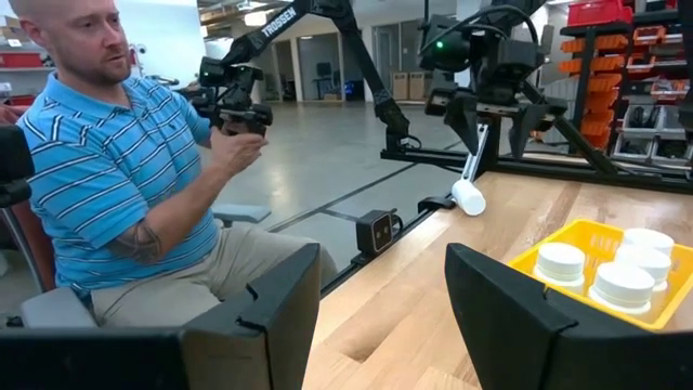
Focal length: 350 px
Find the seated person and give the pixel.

<129, 195>

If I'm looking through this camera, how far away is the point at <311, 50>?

Somewhere near 574.5cm.

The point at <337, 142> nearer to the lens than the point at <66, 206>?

Nope.

